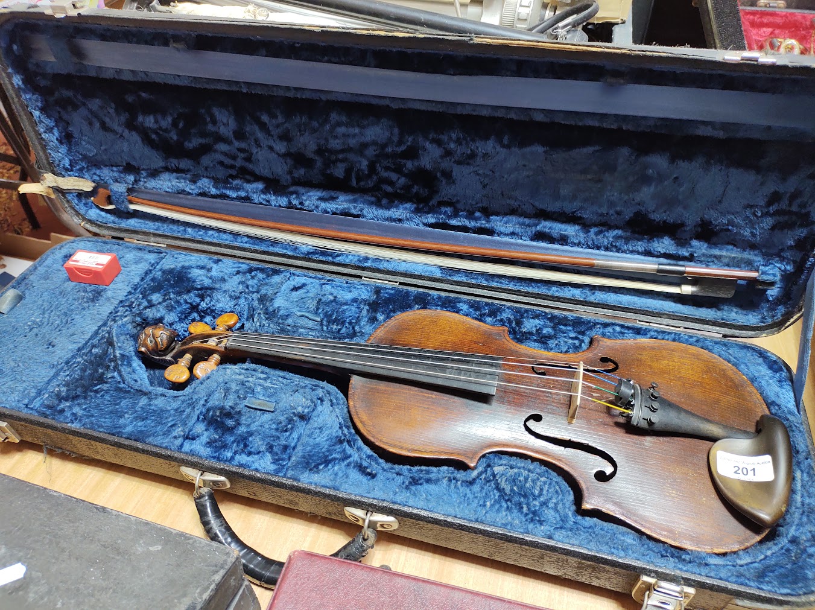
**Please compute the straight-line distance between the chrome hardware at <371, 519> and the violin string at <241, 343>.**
~18.3 cm

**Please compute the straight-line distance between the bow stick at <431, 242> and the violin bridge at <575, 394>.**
~20.7 cm

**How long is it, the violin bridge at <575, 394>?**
About 4.6 cm.

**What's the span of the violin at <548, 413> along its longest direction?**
Maybe 49.8 cm.

